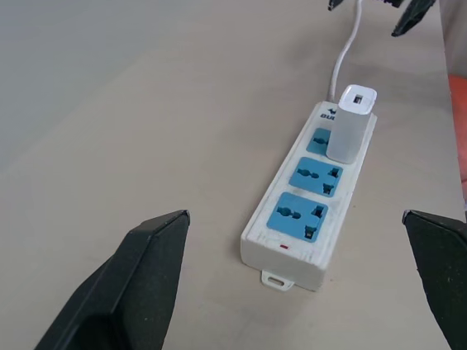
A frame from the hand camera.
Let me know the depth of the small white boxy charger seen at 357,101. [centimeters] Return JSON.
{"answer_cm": 23.1}
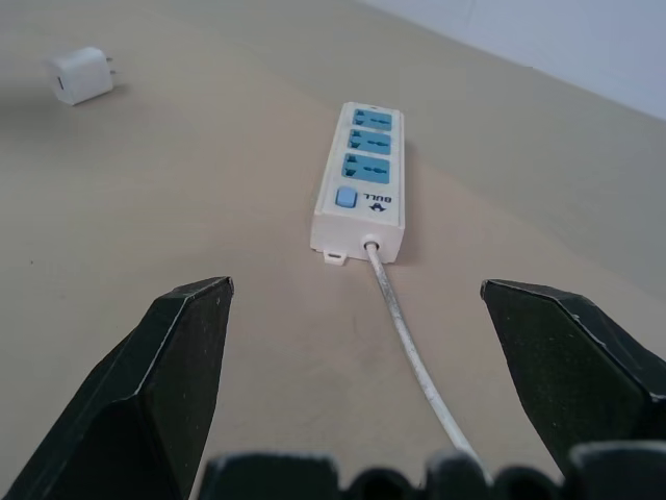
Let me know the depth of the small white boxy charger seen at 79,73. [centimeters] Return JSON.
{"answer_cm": 36.3}
